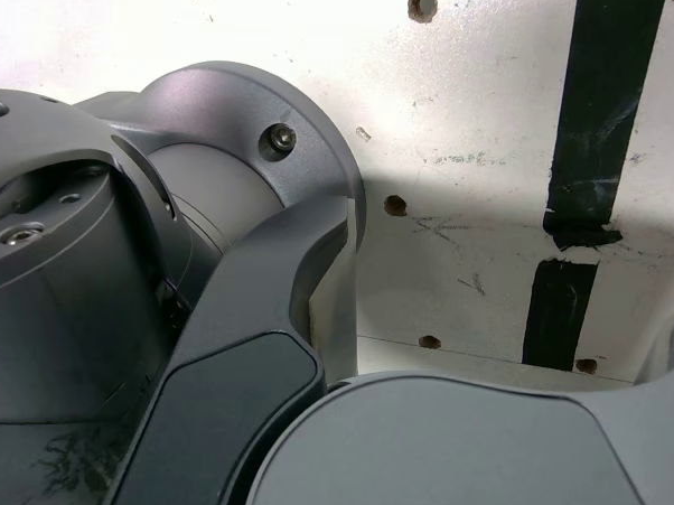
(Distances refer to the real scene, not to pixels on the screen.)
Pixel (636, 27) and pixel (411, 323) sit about 12.5 centimeters from each other.
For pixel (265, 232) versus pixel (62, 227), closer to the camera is pixel (62, 227).
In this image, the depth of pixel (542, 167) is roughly 13.4 centimeters.
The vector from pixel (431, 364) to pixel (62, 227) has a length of 16.0 centimeters.
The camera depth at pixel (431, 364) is 19.7 centimeters.
